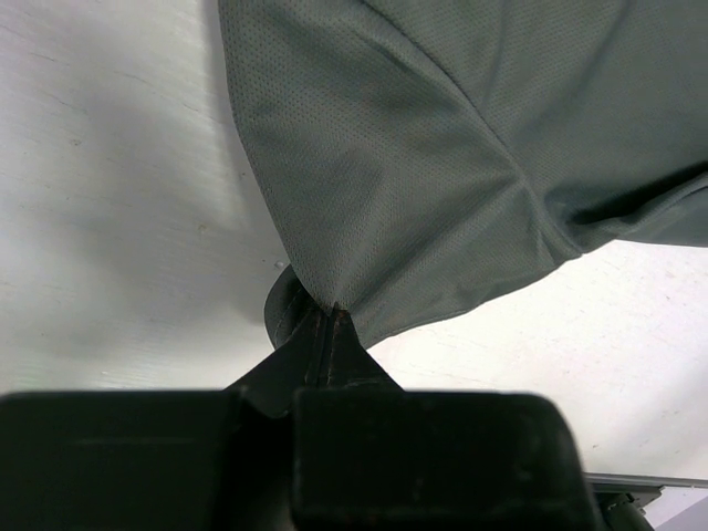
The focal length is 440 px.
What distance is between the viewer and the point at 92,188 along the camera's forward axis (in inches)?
5.53

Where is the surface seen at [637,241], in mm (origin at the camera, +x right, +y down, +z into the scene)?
(153, -15, 225)

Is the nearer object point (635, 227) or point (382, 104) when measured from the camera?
point (382, 104)

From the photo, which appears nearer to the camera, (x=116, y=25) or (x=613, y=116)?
(x=116, y=25)

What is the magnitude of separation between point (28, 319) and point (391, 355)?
16.5 centimetres

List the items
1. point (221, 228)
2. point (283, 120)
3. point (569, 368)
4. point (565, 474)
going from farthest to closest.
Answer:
point (569, 368), point (221, 228), point (283, 120), point (565, 474)

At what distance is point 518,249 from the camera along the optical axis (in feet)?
0.675

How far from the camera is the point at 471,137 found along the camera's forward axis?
0.539ft

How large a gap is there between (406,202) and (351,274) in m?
0.036

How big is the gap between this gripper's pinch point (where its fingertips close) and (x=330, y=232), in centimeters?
3.2

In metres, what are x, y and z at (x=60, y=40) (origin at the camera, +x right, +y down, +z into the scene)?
(-0.076, -0.061, 0.114)

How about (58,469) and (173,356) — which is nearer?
(58,469)

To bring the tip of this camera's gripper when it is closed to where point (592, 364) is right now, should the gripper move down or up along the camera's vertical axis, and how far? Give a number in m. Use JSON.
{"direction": "down", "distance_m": 0.050}

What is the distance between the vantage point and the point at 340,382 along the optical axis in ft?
0.276

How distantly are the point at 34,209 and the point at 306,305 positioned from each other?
3.75 inches

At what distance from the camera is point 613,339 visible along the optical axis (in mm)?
290

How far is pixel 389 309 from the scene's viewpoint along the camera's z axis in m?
0.197

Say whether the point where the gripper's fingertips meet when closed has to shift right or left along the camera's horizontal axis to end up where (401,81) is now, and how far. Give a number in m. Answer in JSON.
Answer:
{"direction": "right", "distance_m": 0.024}

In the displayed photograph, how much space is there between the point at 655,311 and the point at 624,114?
0.537 feet

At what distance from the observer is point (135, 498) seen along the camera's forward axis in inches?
1.18

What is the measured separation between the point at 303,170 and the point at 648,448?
50.3 centimetres

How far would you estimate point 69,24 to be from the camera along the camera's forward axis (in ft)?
0.371

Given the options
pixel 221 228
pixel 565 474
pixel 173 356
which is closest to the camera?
pixel 565 474

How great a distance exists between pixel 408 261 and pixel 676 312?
227 mm

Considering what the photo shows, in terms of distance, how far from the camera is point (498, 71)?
0.497 feet

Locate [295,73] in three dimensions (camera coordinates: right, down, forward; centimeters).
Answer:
(-1.5, -6.0, 13.3)

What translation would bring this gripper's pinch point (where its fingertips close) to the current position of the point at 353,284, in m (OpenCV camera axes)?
(0.008, -0.011, 0.022)
